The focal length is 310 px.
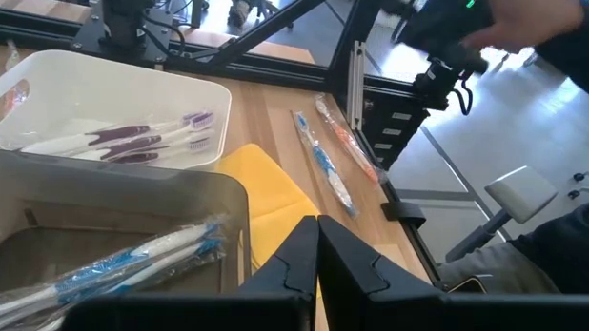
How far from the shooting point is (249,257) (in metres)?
0.210

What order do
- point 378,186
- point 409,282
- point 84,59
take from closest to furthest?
point 409,282
point 84,59
point 378,186

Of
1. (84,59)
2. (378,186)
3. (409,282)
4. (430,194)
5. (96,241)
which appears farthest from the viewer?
(430,194)

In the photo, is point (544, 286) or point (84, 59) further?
point (544, 286)

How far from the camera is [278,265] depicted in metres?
0.067

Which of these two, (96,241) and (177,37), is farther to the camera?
(177,37)

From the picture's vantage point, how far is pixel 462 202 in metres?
1.911

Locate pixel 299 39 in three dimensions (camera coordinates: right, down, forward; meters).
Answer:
(0.052, -1.249, 3.066)

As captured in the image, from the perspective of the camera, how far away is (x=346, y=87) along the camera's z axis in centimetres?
56.2

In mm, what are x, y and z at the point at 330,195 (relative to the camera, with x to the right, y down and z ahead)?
(45, 38, 392)

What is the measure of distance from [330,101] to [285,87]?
8.7 centimetres

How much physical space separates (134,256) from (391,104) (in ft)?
1.827

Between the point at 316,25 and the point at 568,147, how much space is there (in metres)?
2.876

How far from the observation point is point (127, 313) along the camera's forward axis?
0.034 meters

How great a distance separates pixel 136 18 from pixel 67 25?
0.418ft

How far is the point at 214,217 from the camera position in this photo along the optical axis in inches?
10.65

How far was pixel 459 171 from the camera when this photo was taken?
2.157m

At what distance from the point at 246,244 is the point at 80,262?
0.481 ft

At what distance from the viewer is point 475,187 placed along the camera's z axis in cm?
206.6

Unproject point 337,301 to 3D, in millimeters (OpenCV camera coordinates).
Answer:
(11, 34, 76)

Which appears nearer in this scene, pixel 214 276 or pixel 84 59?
pixel 214 276

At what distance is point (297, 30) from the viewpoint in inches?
127.61

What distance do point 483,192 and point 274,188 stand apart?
212.2cm
